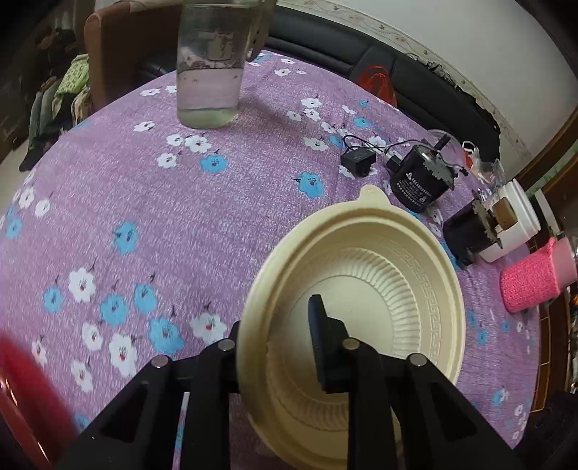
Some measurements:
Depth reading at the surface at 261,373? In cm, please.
7.2 cm
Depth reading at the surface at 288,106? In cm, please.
24.1 cm
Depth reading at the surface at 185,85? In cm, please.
14.5 cm
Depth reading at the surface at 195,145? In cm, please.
17.2 cm
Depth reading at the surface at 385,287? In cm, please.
13.8 cm
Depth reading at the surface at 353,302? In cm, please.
13.7 cm
